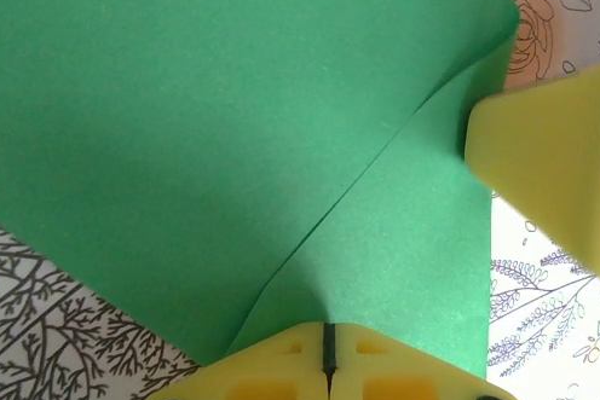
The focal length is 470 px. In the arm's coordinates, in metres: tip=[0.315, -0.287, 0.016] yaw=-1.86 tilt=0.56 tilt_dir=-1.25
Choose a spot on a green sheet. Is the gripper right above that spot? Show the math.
Green sheet: at (203, 90)
Spot straight below the gripper: (326, 344)
Offset right in the picture ≈ -0.022 m
Offset up in the picture ≈ 0.051 m
Picture right, in the arm's axes = (cos(yaw), sin(yaw)) = (cos(-1.86), sin(-1.86)) = (-0.285, -0.958)
Picture up, in the arm's axes = (-sin(yaw), cos(yaw)) = (0.958, -0.285)
Move = offset right * picture right + offset up * picture up = -0.022 * (-0.285, -0.958) + 0.051 * (0.958, -0.285) = (0.055, 0.007) m
Goal = tip + move = (0.315, -0.287) + (0.055, 0.007) = (0.370, -0.280) m
Length of the move = sqrt(0.055^2 + 0.007^2) = 0.055 m
Lined up (within 0.02 m)? 0.055 >= 0.02, so no
